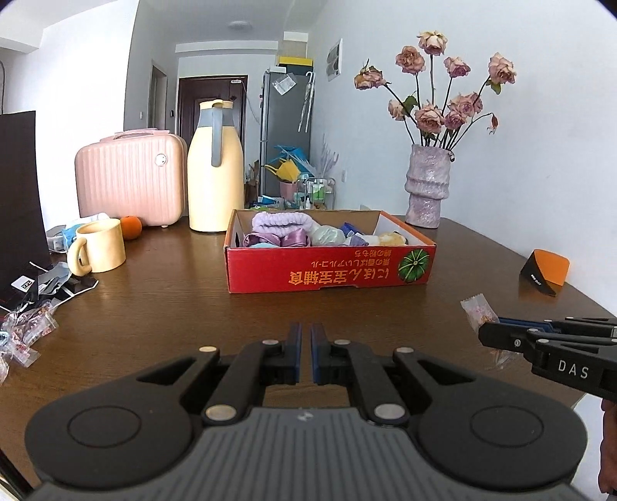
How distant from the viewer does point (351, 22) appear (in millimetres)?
1681

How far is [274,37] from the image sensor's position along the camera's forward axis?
343.5cm

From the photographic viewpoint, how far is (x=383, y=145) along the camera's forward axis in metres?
1.490

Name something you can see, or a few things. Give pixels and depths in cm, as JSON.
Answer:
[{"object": "worktop", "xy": [173, 308], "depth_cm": 35.6}]

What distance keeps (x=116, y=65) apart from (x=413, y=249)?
314.1 centimetres

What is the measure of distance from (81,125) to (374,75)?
2995 millimetres

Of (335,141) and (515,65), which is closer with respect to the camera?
(515,65)

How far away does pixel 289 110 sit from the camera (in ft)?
9.702

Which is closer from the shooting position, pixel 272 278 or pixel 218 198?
pixel 272 278

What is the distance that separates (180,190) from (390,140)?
3.853 ft

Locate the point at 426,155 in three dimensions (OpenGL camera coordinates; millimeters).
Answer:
(335, 287, -726)

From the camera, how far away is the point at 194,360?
0.083m

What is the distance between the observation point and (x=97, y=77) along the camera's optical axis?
1.873 meters

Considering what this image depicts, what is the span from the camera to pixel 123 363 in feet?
0.810

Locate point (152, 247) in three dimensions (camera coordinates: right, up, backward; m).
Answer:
(-0.331, 0.021, -0.555)

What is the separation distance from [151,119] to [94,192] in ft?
11.730

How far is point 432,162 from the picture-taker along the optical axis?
0.725m

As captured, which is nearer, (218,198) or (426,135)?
(218,198)
